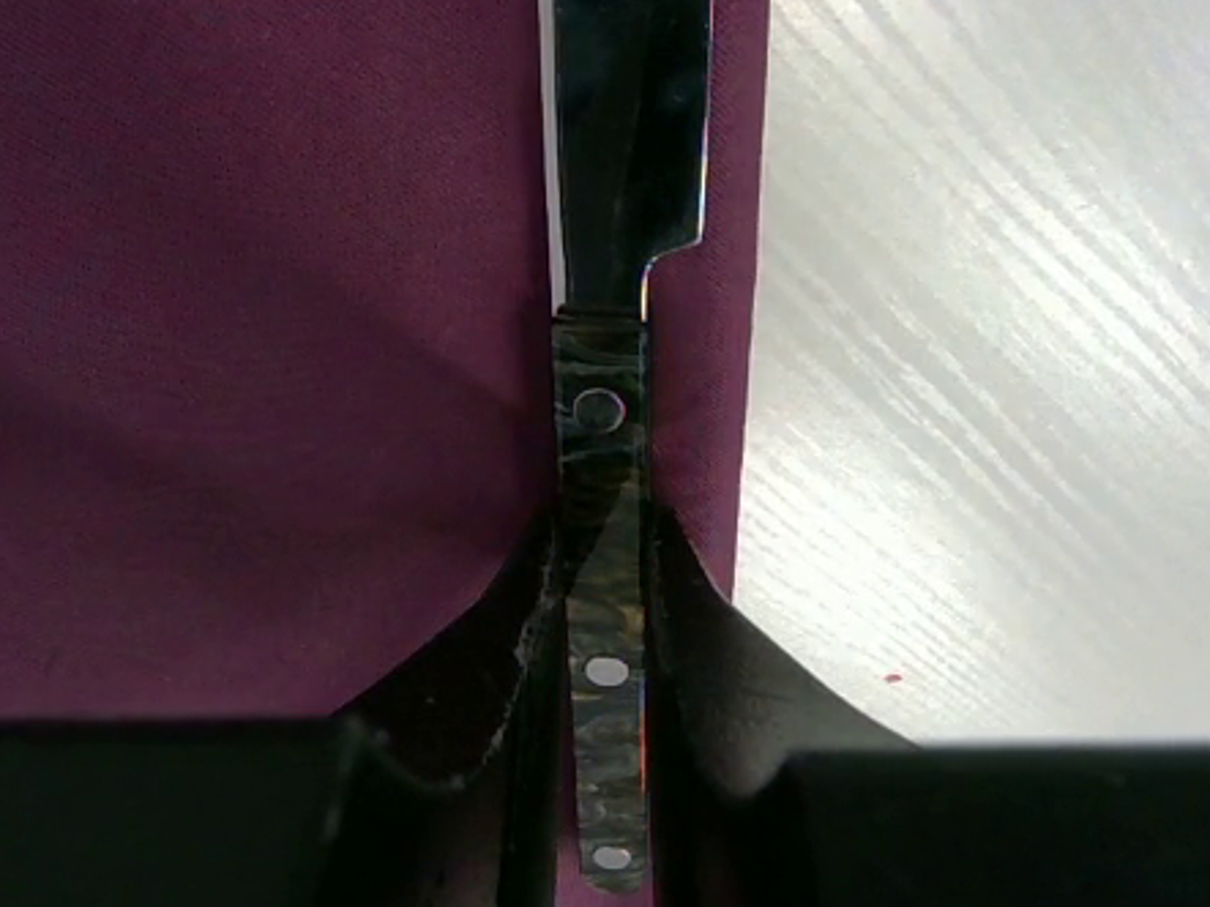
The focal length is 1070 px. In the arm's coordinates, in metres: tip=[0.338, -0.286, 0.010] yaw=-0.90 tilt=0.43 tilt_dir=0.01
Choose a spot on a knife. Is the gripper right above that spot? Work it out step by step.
Knife: pixel (605, 517)
Going straight down, the gripper lands at: (598, 518)
Gap right in the picture ≈ 0.000 m
Gap up in the picture ≈ 0.004 m
Picture right, in the arm's axes = (cos(yaw), sin(yaw)) = (cos(-0.90), sin(-0.90)) = (0.622, -0.783)
Picture up, in the arm's axes = (-sin(yaw), cos(yaw)) = (0.783, 0.622)
Move = gap right * picture right + gap up * picture up = 0.000 * (0.622, -0.783) + 0.004 * (0.783, 0.622) = (0.003, 0.002) m
Goal = tip + move = (0.338, -0.286) + (0.003, 0.002) = (0.341, -0.284) m
Distance to move = sqrt(0.003^2 + 0.002^2) = 0.004 m
Lined up (within 0.02 m)? 0.004 < 0.02, so yes
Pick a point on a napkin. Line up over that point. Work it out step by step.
Napkin: pixel (132, 217)
Going straight down, the gripper lands at: (598, 518)
Gap right in the picture ≈ -0.050 m
Gap up in the picture ≈ 0.049 m
Picture right, in the arm's axes = (cos(yaw), sin(yaw)) = (cos(-0.90), sin(-0.90)) = (0.622, -0.783)
Picture up, in the arm's axes = (-sin(yaw), cos(yaw)) = (0.783, 0.622)
Move = gap right * picture right + gap up * picture up = -0.050 * (0.622, -0.783) + 0.049 * (0.783, 0.622) = (0.007, 0.070) m
Goal = tip + move = (0.338, -0.286) + (0.007, 0.070) = (0.345, -0.216) m
Distance to move = sqrt(0.007^2 + 0.070^2) = 0.070 m
Lined up already (within 0.02 m)? 0.070 >= 0.02, so no
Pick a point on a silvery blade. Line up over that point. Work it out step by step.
Silvery blade: pixel (624, 80)
Going straight down, the gripper lands at: (598, 518)
Gap right in the picture ≈ 0.004 m
Gap up in the picture ≈ 0.061 m
Picture right, in the arm's axes = (cos(yaw), sin(yaw)) = (cos(-0.90), sin(-0.90)) = (0.622, -0.783)
Picture up, in the arm's axes = (-sin(yaw), cos(yaw)) = (0.783, 0.622)
Move = gap right * picture right + gap up * picture up = 0.004 * (0.622, -0.783) + 0.061 * (0.783, 0.622) = (0.050, 0.035) m
Goal = tip + move = (0.338, -0.286) + (0.050, 0.035) = (0.388, -0.251) m
Distance to move = sqrt(0.050^2 + 0.035^2) = 0.061 m
Lined up already (within 0.02 m)? 0.061 >= 0.02, so no
